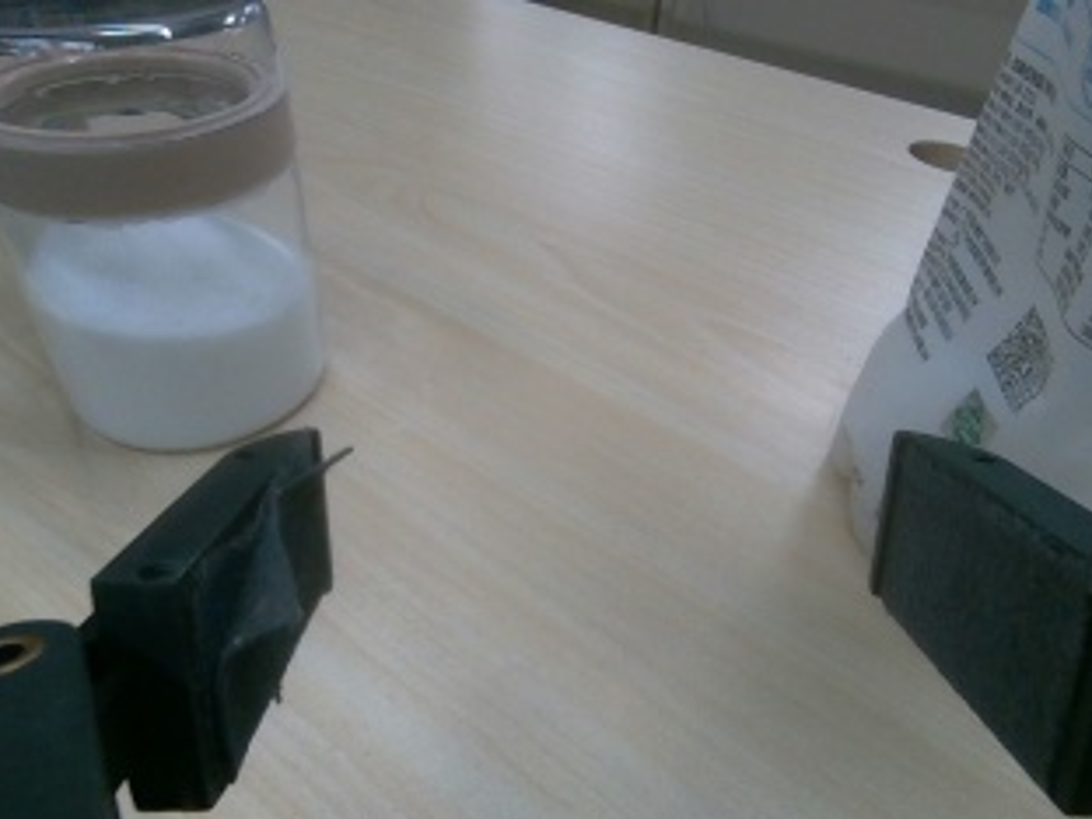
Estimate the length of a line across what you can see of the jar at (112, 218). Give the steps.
Actual span ≈ 7.2 cm
Opposite edges: (4, 246), (296, 173)
Span in the image = √((296 - 4)² + (246 - 173)²) = 301 px
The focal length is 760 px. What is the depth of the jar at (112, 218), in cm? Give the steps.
Distance from the camera = focal length × actual span / span in the image = 760 × 7.2 / 301 = 18.2 cm
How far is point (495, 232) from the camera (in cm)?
32.6
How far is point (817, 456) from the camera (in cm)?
23.7
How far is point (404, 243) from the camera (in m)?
0.32
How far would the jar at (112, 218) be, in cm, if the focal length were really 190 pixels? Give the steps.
Distance from the camera = focal length × actual span / span in the image = 190 × 7.2 / 301 = 4.5 cm
